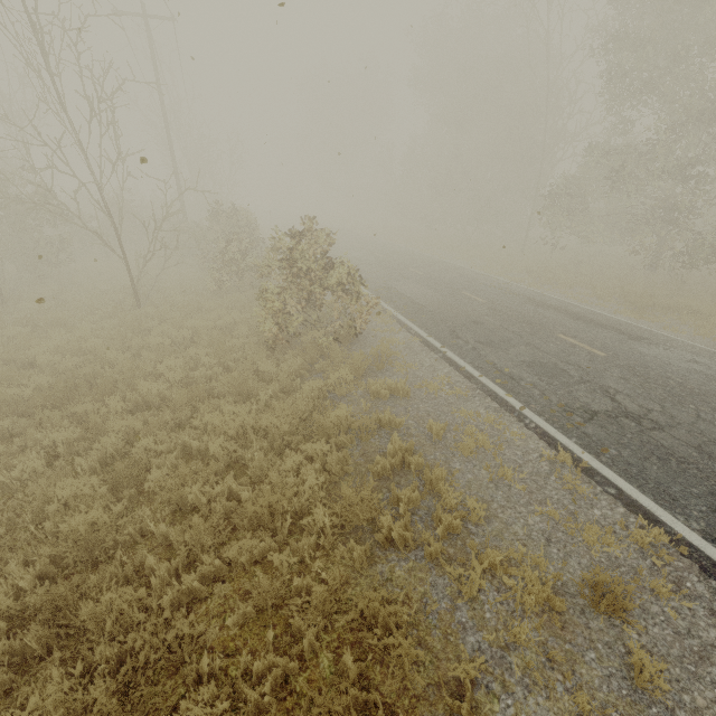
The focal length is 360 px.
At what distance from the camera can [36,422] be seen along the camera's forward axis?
6.56 meters

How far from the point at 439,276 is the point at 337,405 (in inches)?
478

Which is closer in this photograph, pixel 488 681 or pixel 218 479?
pixel 488 681

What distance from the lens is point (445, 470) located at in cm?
525

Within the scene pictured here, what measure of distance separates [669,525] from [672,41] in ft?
62.6

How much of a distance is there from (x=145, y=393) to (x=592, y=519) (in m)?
8.10

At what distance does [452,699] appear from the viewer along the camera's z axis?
3213mm

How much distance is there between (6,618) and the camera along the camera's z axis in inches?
150

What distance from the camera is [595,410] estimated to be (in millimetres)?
6973

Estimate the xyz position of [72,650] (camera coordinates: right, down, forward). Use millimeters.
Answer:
(-2596, 2657, 3252)

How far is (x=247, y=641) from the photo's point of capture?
3699 millimetres

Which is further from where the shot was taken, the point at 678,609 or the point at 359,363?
the point at 359,363

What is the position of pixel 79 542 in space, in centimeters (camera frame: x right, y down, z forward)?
(-332, 220, 428)

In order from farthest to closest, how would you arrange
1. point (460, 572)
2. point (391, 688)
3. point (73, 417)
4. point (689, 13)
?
point (689, 13)
point (73, 417)
point (460, 572)
point (391, 688)

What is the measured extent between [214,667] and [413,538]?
2.49 m

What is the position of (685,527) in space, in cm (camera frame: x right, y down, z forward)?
(423, 219, 462)

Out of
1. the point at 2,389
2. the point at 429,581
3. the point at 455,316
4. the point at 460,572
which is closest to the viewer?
the point at 460,572

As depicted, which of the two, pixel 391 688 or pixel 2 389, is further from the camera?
pixel 2 389

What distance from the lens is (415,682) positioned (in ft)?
11.0

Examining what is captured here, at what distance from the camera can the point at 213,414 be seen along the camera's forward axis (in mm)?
6168

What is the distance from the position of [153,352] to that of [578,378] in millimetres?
10341

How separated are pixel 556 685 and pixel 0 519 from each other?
681 cm
